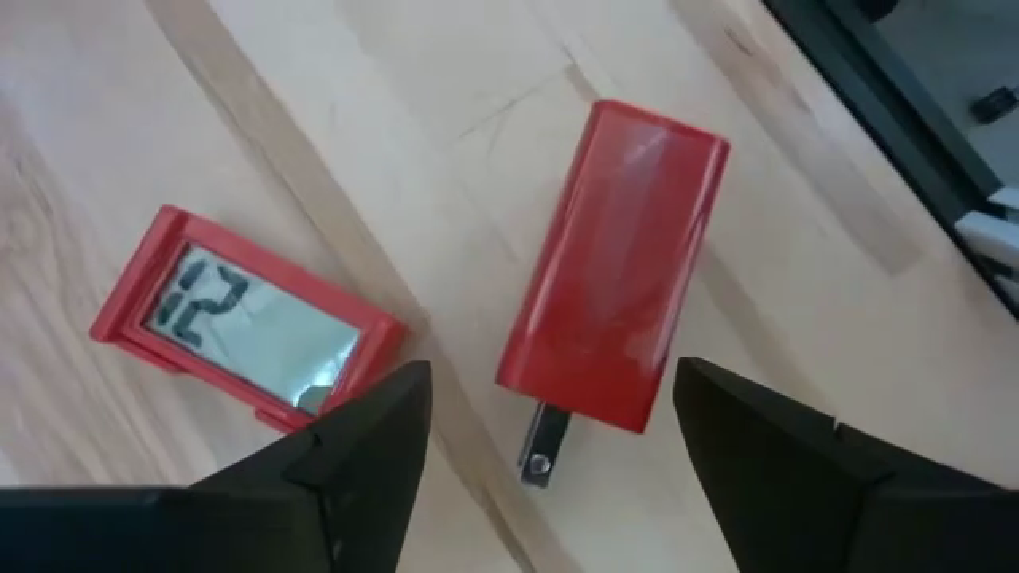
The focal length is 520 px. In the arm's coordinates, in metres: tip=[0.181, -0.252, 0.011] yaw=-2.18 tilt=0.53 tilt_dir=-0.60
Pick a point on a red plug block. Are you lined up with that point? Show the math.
Red plug block: at (613, 261)
Spot straight below the gripper: (561, 381)
Gap right in the image ≈ 0.006 m
Gap up in the image ≈ 0.019 m
Image right, in the arm's axes = (cos(yaw), sin(yaw)) = (cos(-2.18), sin(-2.18)) = (-0.572, -0.820)
Image up, in the arm's axes = (-sin(yaw), cos(yaw)) = (0.820, -0.572)
Move = gap right * image right + gap up * image up = 0.006 * (-0.572, -0.820) + 0.019 * (0.820, -0.572) = (0.012, -0.016) m
Goal = tip + move = (0.181, -0.252) + (0.012, -0.016) = (0.193, -0.268) m
Length of the move = sqrt(0.012^2 + (-0.016)^2) = 0.02000 m
Lined up (within 0.02 m)? 0.02000 >= 0.02, so no
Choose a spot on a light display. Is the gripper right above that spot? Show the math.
Light display: at (239, 319)
Spot straight below the gripper: (561, 381)
Gap right in the image ≈ -0.075 m
Gap up in the image ≈ 0.015 m
Image right, in the arm's axes = (cos(yaw), sin(yaw)) = (cos(-2.18), sin(-2.18)) = (-0.572, -0.820)
Image up, in the arm's axes = (-sin(yaw), cos(yaw)) = (0.820, -0.572)
Move = gap right * image right + gap up * image up = -0.075 * (-0.572, -0.820) + 0.015 * (0.820, -0.572) = (0.055, 0.053) m
Goal = tip + move = (0.181, -0.252) + (0.055, 0.053) = (0.236, -0.199) m
Length of the move = sqrt(0.055^2 + 0.053^2) = 0.076 m
Lined up (within 0.02 m)? 0.076 >= 0.02, so no
